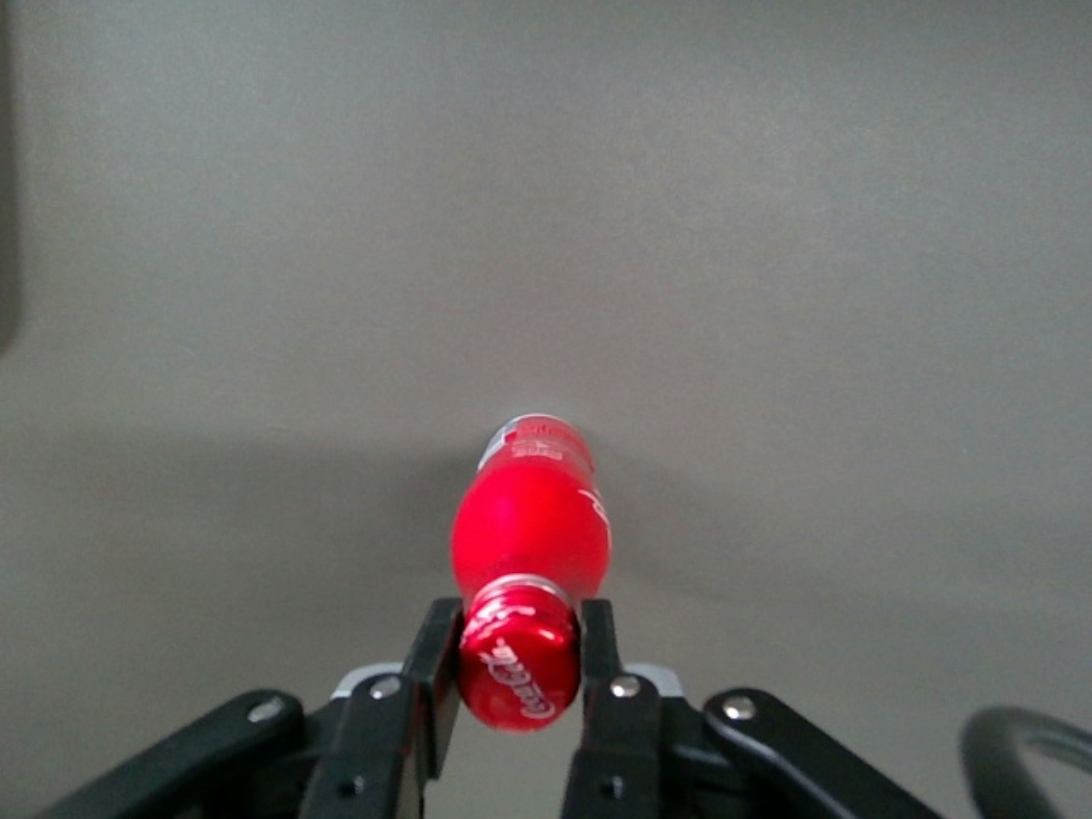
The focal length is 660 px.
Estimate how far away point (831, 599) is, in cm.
32.4
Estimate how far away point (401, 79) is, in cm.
28.8
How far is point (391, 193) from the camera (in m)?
0.295
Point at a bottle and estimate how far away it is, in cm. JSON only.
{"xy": [533, 528], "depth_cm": 17.4}
